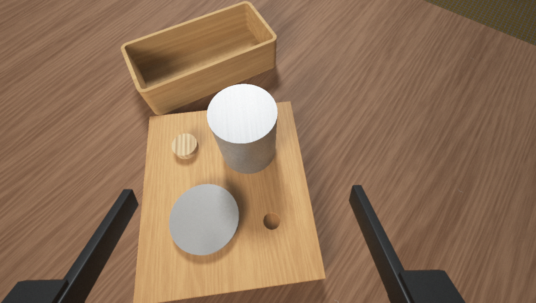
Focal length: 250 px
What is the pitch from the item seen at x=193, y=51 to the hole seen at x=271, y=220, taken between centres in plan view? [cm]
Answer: 19 centimeters.
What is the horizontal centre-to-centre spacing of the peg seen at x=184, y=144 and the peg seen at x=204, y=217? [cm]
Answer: 7 centimeters.
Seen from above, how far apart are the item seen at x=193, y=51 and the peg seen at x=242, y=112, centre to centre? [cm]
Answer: 12 centimeters.
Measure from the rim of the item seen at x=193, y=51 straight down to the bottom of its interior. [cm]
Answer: 3 centimeters.
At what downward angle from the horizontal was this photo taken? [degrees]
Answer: 65 degrees.
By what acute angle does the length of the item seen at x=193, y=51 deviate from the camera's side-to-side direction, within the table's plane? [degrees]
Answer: 28 degrees.
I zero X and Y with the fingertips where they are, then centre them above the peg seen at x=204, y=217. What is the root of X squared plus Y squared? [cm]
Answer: 4 centimeters.
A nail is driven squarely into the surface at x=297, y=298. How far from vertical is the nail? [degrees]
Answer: 0 degrees.
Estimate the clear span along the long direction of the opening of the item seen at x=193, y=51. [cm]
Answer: 14 centimeters.
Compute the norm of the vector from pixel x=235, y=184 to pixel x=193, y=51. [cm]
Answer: 18 centimeters.
